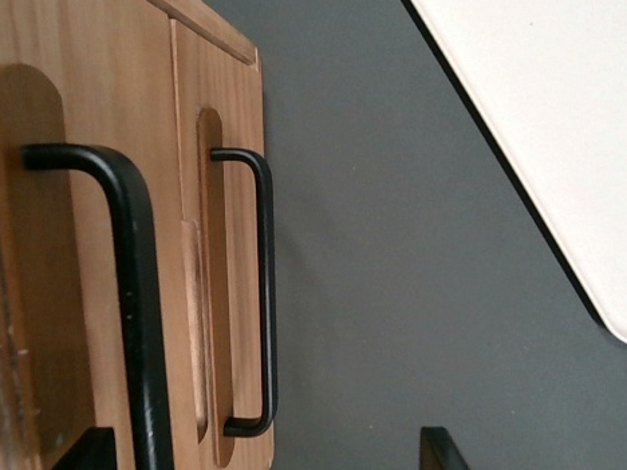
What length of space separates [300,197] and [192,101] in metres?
0.16

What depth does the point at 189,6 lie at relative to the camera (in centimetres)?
26.4

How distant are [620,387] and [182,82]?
38.0 cm

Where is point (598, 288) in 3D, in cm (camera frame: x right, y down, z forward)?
(21.0, 4.0, 38.5)

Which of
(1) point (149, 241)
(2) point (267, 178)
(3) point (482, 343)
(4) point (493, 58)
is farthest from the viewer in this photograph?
(3) point (482, 343)

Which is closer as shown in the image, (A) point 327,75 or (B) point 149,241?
(B) point 149,241

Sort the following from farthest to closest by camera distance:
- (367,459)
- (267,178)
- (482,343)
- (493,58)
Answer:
(367,459)
(482,343)
(493,58)
(267,178)

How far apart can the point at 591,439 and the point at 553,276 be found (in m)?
0.14

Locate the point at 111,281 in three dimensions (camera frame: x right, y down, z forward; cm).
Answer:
(-7.2, 1.7, 18.1)

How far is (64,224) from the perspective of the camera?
15.3 cm

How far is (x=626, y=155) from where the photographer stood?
369 millimetres

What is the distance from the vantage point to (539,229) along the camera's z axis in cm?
38.6

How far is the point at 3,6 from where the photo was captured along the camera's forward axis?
0.447ft

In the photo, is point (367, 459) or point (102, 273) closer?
point (102, 273)

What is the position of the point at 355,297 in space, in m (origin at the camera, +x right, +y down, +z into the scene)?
(0.034, 0.051, 0.417)

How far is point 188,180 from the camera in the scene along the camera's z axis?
0.850ft

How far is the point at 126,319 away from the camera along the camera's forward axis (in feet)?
0.45

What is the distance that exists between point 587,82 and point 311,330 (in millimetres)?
272

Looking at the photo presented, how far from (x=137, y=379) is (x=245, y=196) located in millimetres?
222

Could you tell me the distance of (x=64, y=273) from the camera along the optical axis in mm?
152

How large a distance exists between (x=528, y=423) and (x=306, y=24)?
1.166ft

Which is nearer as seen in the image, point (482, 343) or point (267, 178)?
point (267, 178)

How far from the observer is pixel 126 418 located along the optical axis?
0.614 feet
